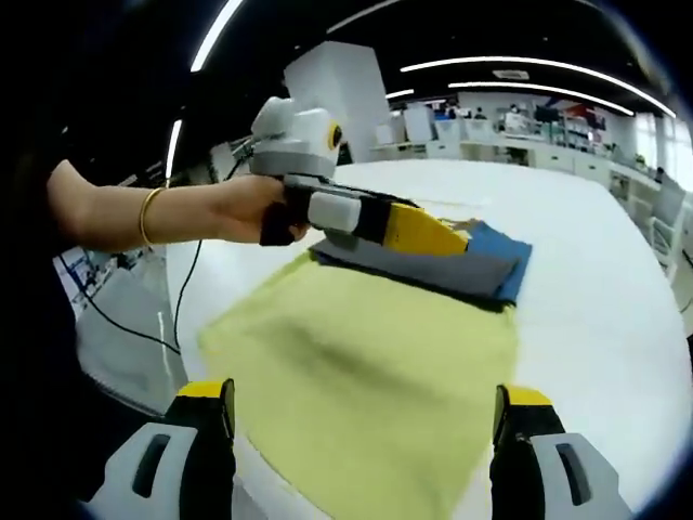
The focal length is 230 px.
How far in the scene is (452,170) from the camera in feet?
2.403

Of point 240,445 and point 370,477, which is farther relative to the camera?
point 240,445

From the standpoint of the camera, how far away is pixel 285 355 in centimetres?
22.2

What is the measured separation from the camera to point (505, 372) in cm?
15.1

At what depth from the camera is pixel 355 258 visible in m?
0.335

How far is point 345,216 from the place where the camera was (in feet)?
0.445

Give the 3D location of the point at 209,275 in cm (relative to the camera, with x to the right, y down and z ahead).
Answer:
(-34.4, -0.9, 44.8)

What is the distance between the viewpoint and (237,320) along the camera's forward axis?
0.949 ft

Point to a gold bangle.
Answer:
(142, 217)

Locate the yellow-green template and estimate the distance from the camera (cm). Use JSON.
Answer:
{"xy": [368, 368], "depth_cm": 19.1}

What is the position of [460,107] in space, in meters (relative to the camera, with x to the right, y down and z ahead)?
(2.897, -4.893, 4.710)

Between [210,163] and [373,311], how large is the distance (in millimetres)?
6175

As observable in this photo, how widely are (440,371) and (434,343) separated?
3.0cm

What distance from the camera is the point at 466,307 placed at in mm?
220

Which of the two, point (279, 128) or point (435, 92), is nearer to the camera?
point (279, 128)

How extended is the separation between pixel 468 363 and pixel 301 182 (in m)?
0.197

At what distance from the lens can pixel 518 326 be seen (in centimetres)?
18.1

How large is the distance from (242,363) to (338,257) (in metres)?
0.203

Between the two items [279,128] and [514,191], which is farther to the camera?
[514,191]

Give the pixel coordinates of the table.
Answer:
(606, 302)
